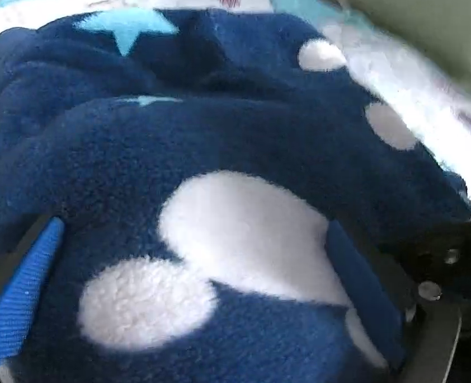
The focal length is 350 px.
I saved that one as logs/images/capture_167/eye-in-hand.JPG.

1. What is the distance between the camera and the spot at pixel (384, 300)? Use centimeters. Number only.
7.9
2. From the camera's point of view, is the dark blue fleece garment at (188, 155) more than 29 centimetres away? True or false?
False
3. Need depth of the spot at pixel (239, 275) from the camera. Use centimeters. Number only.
10.1
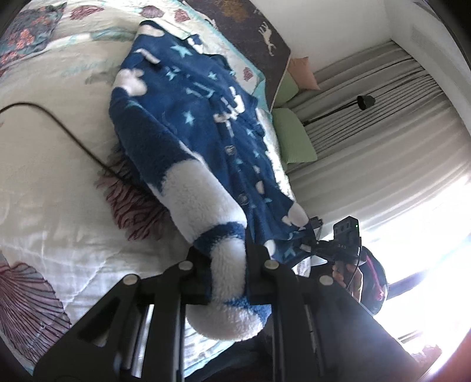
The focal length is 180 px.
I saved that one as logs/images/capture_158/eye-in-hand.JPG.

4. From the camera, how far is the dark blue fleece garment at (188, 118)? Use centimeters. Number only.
23.7
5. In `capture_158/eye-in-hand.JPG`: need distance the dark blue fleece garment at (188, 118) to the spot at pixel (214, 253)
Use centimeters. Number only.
20.6
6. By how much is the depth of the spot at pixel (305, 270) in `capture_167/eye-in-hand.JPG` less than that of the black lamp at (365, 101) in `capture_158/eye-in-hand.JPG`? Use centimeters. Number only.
85.4
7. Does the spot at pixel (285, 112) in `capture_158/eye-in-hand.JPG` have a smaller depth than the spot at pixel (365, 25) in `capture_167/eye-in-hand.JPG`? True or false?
False
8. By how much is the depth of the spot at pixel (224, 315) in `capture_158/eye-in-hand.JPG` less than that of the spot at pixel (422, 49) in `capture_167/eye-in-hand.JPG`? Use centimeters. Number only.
74.5
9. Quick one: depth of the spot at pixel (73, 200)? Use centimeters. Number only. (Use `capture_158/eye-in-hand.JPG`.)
10.5
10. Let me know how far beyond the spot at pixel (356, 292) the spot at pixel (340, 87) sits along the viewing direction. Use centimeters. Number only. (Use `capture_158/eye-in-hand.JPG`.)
101.5
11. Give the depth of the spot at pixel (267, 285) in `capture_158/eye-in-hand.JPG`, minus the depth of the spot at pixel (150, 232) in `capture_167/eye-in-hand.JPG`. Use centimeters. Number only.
-3.4
